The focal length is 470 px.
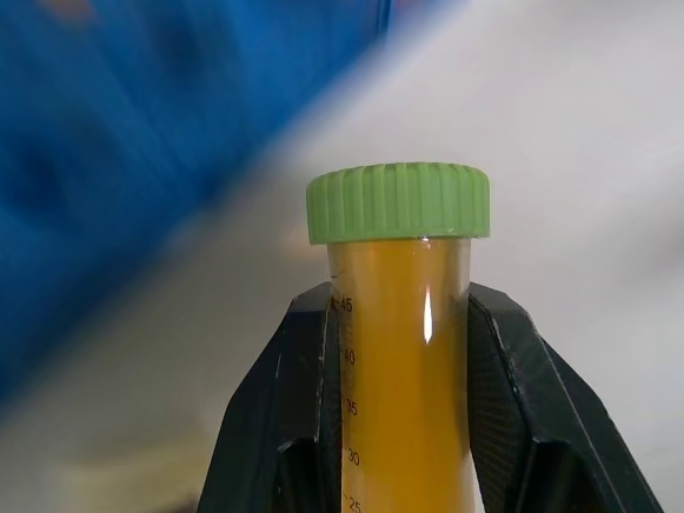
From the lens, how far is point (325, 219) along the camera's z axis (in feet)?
0.277

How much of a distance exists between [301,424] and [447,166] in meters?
0.048

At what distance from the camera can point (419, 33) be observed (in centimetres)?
17.1

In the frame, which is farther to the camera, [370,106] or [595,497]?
[370,106]

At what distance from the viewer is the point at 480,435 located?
77 millimetres

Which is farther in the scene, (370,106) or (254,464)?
(370,106)

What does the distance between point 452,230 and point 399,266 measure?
1.1 centimetres

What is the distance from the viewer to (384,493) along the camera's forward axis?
8.4 cm

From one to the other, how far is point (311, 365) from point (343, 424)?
2.6 cm

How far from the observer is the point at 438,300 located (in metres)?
0.082

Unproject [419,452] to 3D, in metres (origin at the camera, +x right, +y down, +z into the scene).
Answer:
(0.014, 0.035, 0.082)

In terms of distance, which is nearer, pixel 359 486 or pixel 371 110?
pixel 359 486

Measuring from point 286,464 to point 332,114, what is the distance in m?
0.132

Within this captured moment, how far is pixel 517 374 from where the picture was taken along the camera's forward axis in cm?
6.5

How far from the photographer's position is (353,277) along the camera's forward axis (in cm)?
8.4

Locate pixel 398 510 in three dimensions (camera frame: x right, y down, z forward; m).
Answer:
(0.010, 0.046, 0.083)

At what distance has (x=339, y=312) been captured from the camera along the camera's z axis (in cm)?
8.8

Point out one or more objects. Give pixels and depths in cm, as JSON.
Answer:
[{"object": "yellow tube", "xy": [402, 360], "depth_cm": 8.2}]
